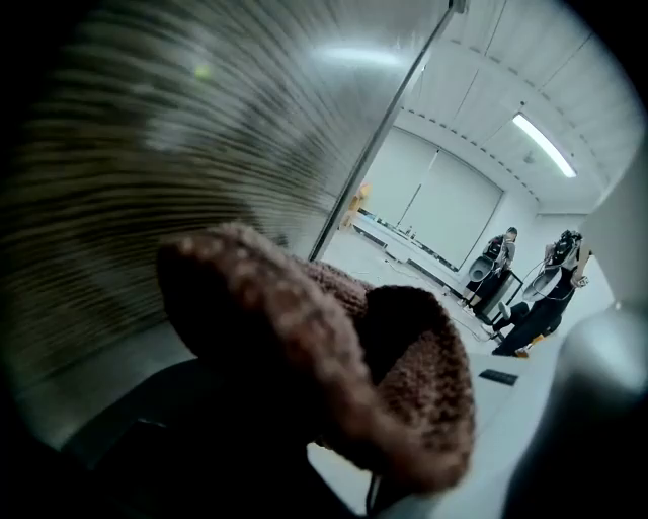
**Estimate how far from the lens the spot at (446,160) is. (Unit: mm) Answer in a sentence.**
The camera is separated from the spot at (446,160) by 2465 mm.

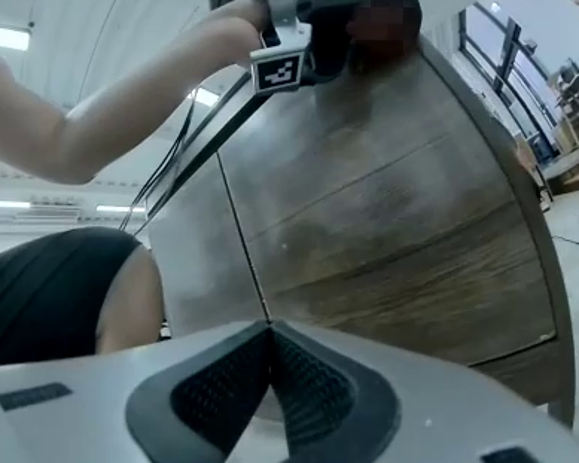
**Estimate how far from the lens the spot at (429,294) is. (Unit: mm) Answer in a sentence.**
The camera is separated from the spot at (429,294) by 229 mm.

